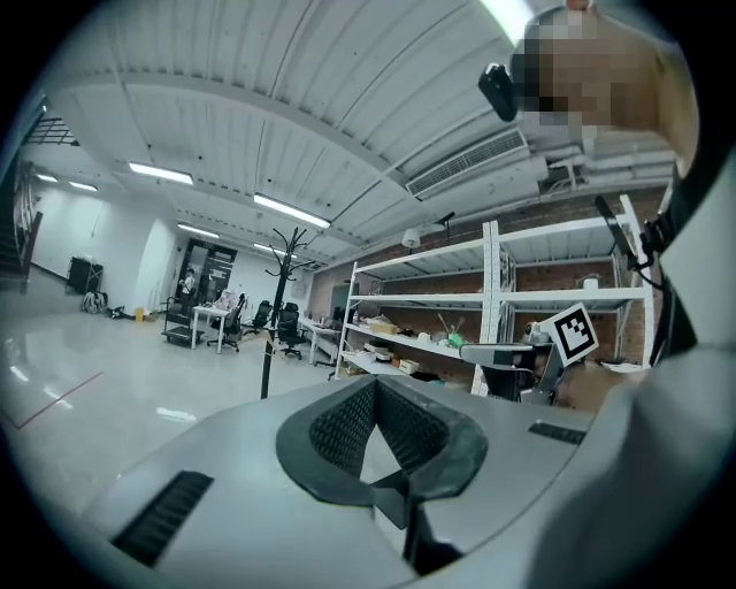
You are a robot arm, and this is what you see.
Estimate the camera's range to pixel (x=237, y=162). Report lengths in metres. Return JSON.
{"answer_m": 1.71}
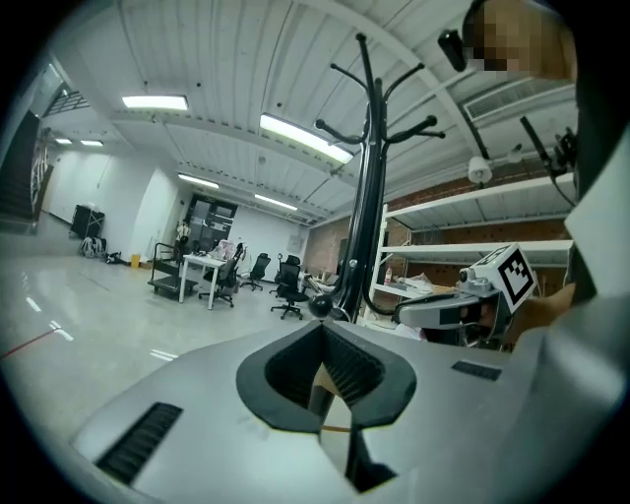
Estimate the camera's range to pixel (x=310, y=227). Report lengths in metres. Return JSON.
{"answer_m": 5.53}
